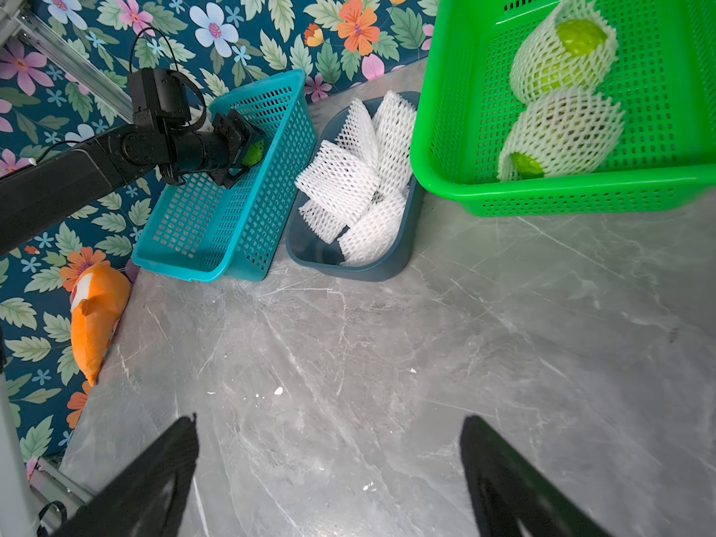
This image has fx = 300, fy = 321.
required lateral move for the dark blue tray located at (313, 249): left
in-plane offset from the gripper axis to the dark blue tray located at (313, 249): left: 13 millimeters; down: 93 millimeters
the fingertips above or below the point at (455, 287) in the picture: below
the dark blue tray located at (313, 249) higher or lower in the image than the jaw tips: higher
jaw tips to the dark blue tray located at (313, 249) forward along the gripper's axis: 340 millimeters
